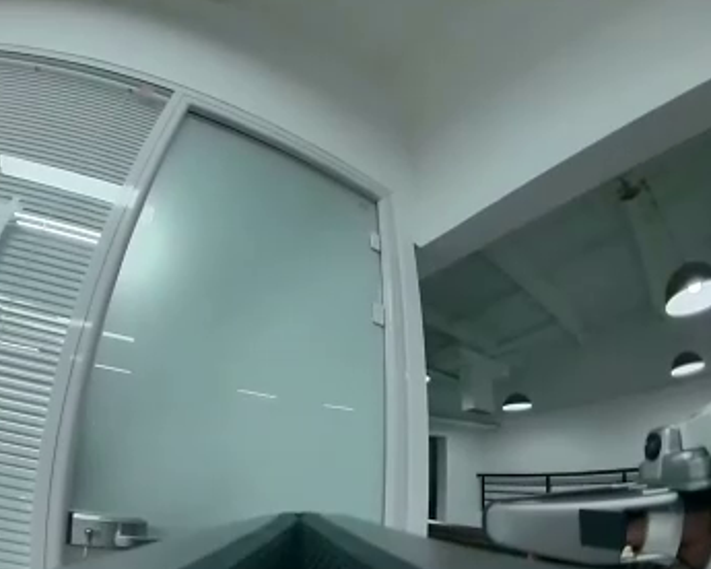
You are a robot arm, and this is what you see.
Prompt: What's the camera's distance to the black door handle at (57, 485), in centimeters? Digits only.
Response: Not found.

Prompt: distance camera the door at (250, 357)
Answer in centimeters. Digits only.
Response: 73.4

